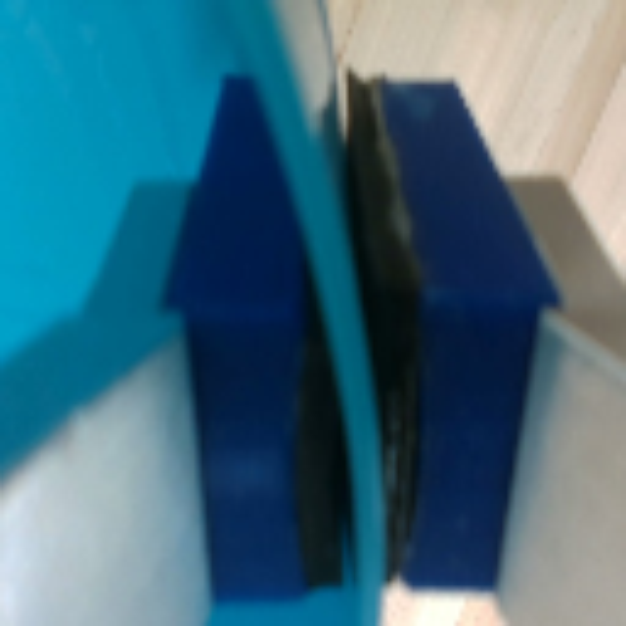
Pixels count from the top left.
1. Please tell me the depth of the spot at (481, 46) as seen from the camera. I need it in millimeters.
approximately 481 mm
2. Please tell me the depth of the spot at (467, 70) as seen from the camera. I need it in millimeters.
approximately 483 mm
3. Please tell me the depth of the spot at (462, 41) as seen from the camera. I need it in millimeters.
approximately 479 mm
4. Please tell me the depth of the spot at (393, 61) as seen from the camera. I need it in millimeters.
approximately 477 mm
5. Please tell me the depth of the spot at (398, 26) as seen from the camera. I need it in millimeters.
approximately 473 mm
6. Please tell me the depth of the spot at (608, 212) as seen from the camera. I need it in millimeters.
approximately 512 mm
